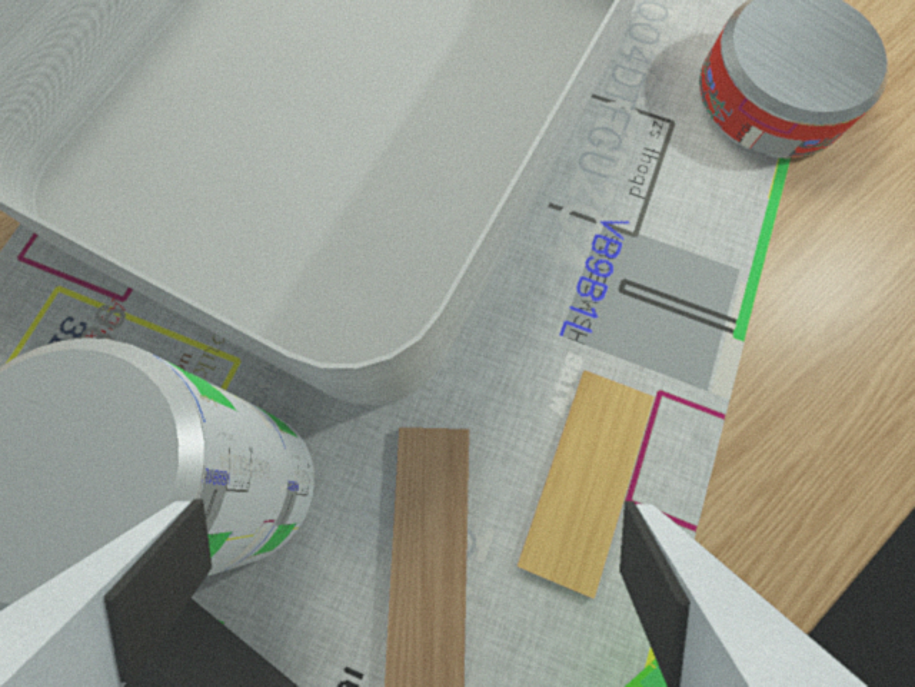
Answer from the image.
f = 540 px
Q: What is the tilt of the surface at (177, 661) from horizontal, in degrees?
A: 90°
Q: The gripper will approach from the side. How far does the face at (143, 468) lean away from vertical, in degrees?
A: 90°
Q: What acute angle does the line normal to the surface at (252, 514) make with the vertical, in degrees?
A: 90°
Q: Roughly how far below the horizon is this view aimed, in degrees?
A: 74°
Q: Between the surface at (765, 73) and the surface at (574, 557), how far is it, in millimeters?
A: 250 mm
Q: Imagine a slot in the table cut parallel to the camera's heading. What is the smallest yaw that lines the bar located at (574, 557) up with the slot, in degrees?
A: 19°
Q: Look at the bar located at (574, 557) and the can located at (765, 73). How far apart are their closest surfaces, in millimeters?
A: 150 mm
